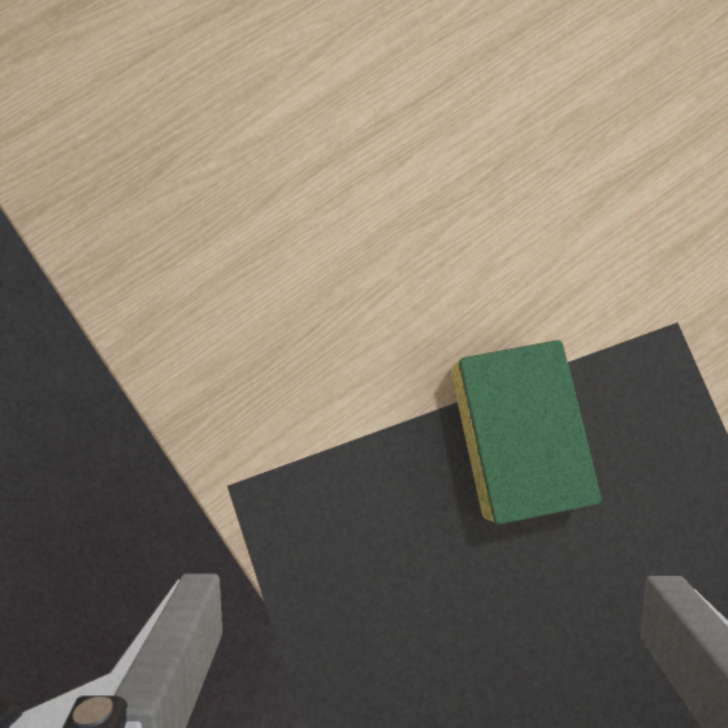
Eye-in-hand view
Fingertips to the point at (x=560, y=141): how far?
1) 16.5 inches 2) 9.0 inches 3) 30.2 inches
1
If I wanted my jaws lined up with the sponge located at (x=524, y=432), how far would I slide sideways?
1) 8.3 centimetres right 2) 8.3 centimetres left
1
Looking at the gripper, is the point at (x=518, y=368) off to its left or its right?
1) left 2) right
2
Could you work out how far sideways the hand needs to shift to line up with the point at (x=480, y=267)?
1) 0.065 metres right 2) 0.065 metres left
1
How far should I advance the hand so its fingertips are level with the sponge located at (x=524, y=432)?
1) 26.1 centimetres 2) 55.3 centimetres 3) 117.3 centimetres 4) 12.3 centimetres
1
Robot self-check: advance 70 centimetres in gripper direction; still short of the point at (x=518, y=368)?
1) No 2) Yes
1
